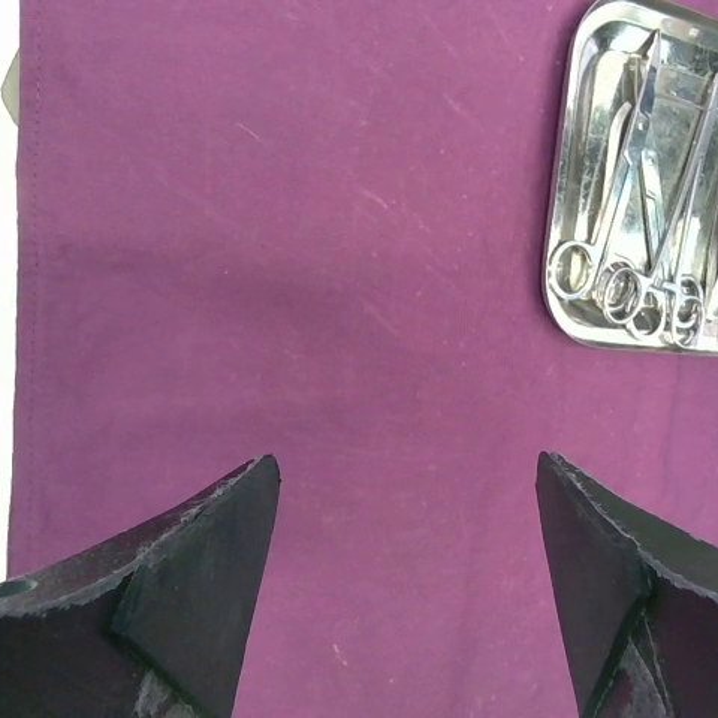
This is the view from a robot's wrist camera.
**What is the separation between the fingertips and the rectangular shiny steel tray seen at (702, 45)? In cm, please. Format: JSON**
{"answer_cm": 27.3}

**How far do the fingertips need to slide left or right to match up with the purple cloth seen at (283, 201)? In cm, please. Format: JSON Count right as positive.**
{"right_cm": -5.3}

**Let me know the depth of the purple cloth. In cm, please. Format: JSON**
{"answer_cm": 23.1}

